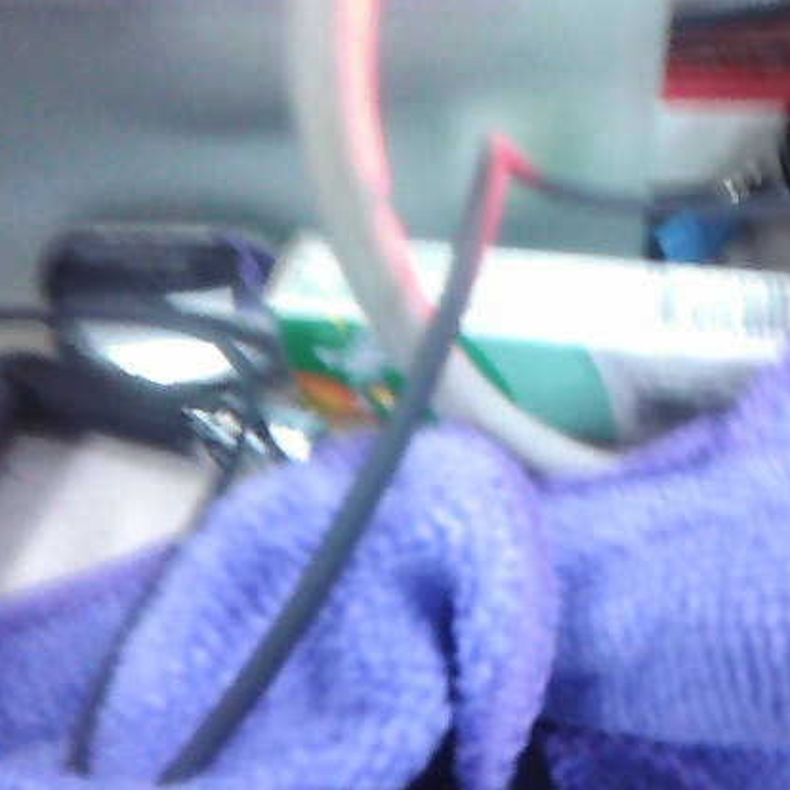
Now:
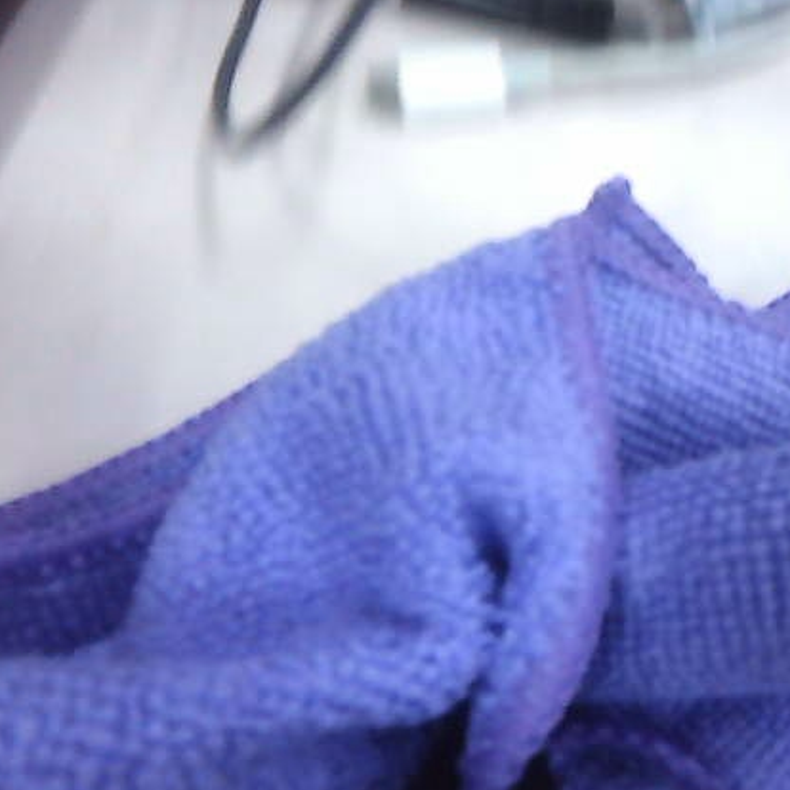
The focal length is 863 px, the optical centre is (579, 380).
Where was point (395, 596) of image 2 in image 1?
moved
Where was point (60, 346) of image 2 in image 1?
out of view
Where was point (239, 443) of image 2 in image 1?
moved
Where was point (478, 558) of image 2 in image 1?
moved
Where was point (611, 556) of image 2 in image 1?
moved
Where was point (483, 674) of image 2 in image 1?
moved
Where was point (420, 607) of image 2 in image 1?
moved
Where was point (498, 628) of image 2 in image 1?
moved
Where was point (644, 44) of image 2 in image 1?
hidden
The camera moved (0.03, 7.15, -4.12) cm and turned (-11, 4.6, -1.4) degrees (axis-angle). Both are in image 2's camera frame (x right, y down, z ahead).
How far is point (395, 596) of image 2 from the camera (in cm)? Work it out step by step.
Match in image 1: it moved, so can't triangulate
Depth ≈ 6.6 cm
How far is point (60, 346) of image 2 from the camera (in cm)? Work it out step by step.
Match in image 1: out of view, so can't triangulate
Depth ≈ 12.9 cm
